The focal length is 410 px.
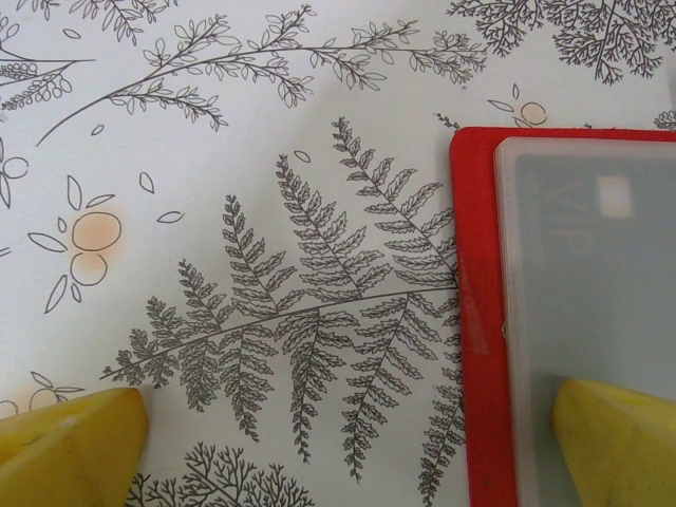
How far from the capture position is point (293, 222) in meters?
0.110

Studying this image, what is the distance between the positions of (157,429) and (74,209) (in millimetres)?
62

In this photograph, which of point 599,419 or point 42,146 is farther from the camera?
point 42,146

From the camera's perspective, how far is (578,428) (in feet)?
0.279

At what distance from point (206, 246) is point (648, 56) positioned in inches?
5.60

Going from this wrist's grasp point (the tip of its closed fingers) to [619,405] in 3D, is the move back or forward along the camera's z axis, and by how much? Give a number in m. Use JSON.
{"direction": "back", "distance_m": 0.017}

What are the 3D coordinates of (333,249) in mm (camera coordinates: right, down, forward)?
(-2, -1, 108)

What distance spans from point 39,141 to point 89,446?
0.086 m

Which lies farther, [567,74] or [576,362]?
[567,74]

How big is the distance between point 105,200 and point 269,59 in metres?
0.062

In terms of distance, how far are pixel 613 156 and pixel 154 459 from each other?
13.7 cm

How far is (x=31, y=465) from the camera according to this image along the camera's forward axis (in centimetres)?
6.3

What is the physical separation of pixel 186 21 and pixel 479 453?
144 mm

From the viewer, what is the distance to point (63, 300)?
0.341ft

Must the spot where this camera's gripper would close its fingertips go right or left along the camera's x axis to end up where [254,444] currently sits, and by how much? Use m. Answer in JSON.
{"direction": "left", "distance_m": 0.023}

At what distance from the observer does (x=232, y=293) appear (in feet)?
0.345

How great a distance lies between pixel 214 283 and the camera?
0.346 feet

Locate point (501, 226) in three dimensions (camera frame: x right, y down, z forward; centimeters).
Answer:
(4.1, -0.7, 10.5)

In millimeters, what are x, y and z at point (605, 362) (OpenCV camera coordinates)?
(65, 27, 100)

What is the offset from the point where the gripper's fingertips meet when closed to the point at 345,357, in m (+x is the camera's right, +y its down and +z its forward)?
(-0.001, -0.009, 0.008)

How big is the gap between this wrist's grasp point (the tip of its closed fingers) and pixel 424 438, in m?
0.021

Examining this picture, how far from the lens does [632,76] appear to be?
0.401ft

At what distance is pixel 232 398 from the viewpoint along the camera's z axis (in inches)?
3.91

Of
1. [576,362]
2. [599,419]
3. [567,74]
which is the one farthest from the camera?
[567,74]

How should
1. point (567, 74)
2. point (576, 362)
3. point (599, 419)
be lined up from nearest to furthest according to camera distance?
1. point (599, 419)
2. point (576, 362)
3. point (567, 74)

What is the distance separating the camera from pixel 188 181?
0.112 m
